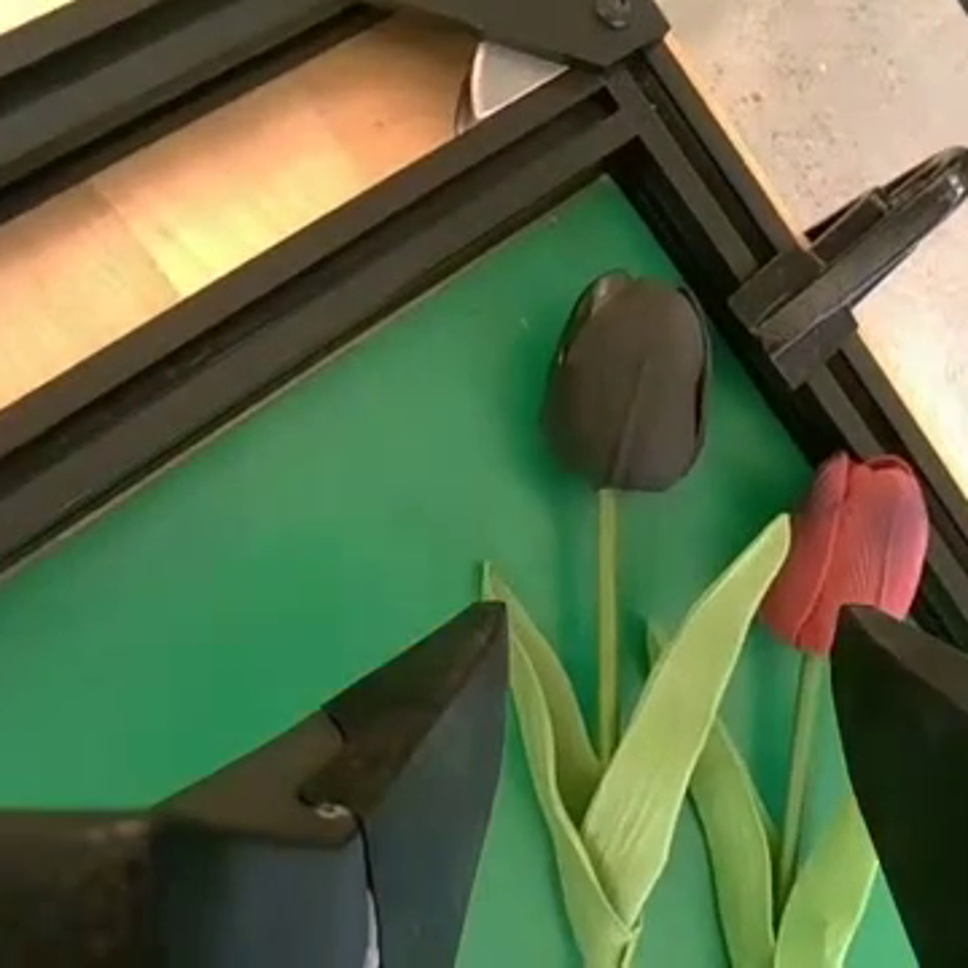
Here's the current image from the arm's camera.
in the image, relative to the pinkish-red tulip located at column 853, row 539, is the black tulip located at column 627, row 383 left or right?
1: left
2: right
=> 1
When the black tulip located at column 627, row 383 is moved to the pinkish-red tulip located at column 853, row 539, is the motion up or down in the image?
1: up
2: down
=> 2
